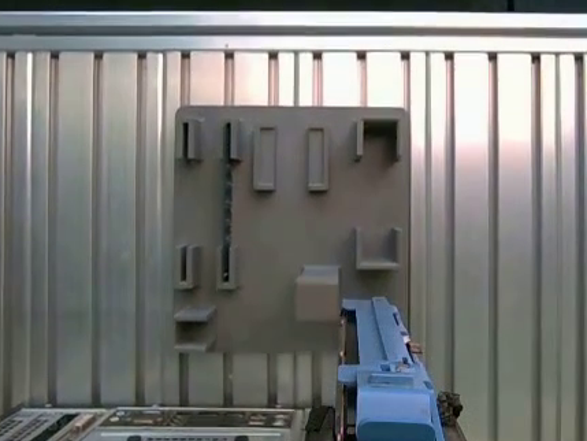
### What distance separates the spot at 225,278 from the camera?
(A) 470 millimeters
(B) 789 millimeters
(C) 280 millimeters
A

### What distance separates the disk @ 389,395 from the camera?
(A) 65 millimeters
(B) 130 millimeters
B

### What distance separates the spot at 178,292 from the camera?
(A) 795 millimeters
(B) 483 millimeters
B

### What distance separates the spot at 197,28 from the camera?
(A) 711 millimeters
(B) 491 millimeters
B

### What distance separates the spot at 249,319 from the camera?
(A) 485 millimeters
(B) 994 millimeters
A

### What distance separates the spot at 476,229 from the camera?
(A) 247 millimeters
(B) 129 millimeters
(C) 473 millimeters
C

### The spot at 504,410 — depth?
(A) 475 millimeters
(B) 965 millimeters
A

